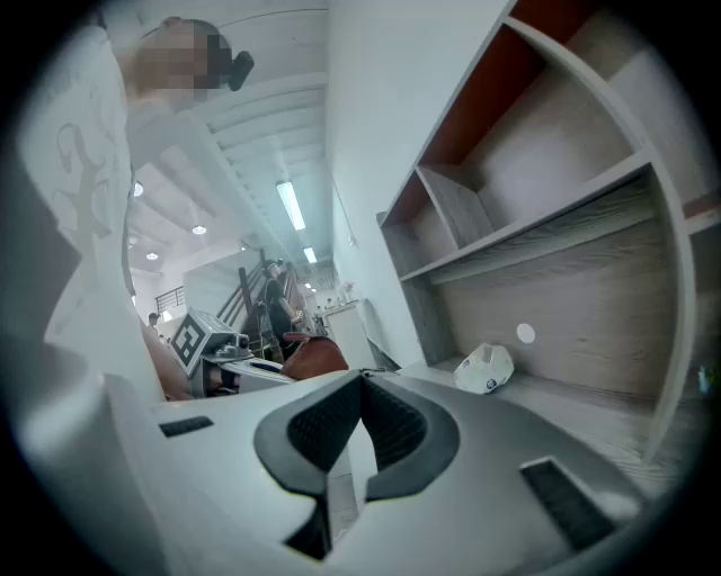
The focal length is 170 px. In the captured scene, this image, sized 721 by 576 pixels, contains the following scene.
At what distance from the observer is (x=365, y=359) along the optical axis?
1.577 m

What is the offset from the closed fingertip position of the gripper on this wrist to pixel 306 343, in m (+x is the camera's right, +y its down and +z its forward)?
(-0.066, 0.028, 0.113)

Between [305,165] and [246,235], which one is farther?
[246,235]

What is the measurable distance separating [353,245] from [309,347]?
5.524 ft

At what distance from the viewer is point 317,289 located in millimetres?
3438

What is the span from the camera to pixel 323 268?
345.7 cm

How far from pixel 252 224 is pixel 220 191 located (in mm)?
996

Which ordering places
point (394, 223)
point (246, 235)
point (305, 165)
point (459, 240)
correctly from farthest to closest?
point (246, 235) > point (305, 165) > point (394, 223) > point (459, 240)

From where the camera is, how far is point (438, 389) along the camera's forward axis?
7.5cm

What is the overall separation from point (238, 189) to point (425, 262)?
2.601 meters

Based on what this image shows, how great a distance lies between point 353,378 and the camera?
0.310 feet

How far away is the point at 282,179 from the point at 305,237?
1396mm

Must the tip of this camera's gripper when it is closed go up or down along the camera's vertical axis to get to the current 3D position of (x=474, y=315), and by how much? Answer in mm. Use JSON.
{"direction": "down", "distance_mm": 40}

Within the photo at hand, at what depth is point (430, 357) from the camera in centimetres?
56.5

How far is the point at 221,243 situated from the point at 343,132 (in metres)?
3.061

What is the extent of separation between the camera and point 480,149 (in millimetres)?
262

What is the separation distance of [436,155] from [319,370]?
447 mm

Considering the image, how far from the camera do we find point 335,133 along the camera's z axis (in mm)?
1204

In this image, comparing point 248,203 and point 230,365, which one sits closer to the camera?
point 230,365

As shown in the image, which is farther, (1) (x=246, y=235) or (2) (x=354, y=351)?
(1) (x=246, y=235)

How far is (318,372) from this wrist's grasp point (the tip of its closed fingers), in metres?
0.113

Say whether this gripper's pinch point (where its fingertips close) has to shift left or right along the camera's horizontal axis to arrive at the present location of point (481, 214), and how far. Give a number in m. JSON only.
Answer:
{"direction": "right", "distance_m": 0.280}

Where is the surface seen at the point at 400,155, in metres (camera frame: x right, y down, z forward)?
(0.158, -0.505, 0.559)

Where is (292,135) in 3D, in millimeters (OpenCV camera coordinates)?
(-760, -1676, 1458)

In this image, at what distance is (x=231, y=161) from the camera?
1450 mm

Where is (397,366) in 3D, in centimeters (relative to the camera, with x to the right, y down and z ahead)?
(36.3, 80.3, 154.7)

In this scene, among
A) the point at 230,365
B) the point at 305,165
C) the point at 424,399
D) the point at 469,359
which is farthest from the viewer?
the point at 305,165
